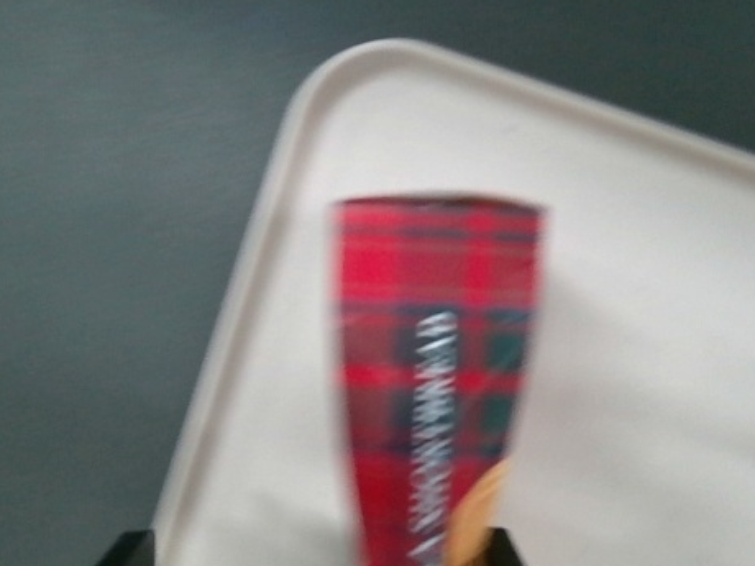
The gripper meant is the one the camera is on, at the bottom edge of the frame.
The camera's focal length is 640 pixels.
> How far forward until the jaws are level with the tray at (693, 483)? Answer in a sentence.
The tray at (693, 483) lies ahead of the gripper tips, along the gripper axis, by 6 centimeters.
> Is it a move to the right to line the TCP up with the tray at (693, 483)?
Yes.
